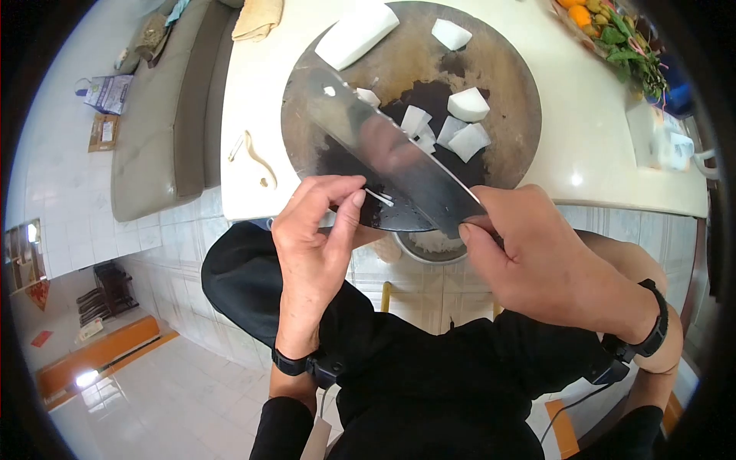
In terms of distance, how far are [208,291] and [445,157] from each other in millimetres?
351

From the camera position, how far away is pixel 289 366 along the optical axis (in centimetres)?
24.1

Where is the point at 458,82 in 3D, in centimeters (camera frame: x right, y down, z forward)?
(9.8, -17.0, 19.5)

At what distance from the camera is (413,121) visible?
21.1 cm

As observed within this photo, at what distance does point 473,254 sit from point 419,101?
17.2 centimetres

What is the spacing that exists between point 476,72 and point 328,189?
0.675ft

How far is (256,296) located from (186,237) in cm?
124.7

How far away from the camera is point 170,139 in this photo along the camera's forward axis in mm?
494

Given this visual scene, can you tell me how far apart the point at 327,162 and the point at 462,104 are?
0.512 ft

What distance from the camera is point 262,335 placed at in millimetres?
302

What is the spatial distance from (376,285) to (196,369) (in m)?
1.341

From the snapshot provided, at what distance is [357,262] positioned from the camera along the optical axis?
80.0 centimetres

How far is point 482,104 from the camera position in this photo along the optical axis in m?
0.164

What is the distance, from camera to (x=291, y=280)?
188 mm

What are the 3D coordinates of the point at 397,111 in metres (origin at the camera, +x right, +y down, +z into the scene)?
(0.032, -0.138, 0.220)

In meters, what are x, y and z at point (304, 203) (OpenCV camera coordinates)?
(-0.047, -0.030, 0.173)

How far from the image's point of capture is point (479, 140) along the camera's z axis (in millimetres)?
196

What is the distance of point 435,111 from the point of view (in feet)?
0.682
